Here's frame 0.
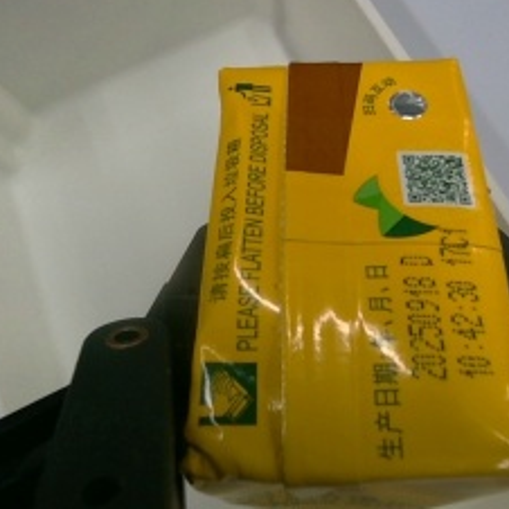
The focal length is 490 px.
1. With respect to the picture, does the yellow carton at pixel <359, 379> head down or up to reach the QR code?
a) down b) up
b) up
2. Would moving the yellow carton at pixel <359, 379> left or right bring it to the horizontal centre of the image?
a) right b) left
b) left
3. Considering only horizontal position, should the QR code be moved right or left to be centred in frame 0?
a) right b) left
b) left
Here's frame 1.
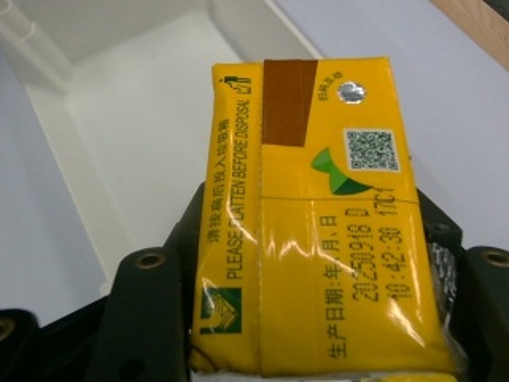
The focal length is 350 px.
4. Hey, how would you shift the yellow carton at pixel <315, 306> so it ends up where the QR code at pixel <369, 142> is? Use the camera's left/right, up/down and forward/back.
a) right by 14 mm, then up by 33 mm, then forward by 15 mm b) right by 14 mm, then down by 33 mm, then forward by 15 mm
a) right by 14 mm, then up by 33 mm, then forward by 15 mm
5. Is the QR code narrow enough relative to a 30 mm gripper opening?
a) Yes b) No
a) Yes
